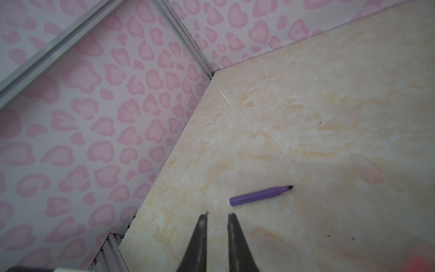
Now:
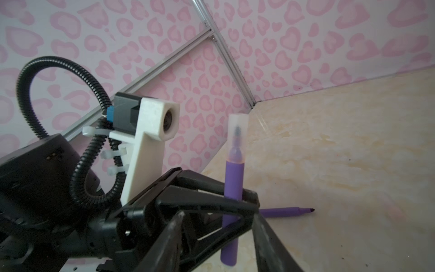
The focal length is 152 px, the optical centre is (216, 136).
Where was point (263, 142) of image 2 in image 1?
[228, 117]
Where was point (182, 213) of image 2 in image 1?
moved
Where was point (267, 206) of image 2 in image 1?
[243, 192]
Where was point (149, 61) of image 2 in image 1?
[51, 27]
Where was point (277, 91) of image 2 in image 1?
[235, 56]
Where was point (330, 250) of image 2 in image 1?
[314, 229]
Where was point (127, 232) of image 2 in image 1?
moved
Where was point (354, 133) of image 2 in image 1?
[320, 92]
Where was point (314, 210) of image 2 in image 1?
[292, 187]
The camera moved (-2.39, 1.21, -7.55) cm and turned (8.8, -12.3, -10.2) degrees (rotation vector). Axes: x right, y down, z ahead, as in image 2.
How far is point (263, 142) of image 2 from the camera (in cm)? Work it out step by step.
In image 1: (228, 117)
Lens distortion: small
With the camera's turn undone = (228, 117) rotated by (-8.8, 12.3, 10.2) degrees = (263, 146)
Shift in y = 146 - 142 = 4 px, too small to triangulate
Depth ≈ 52.6 cm
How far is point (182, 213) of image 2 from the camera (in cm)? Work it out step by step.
In image 1: it moved, so can't triangulate
Depth ≈ 11.9 cm
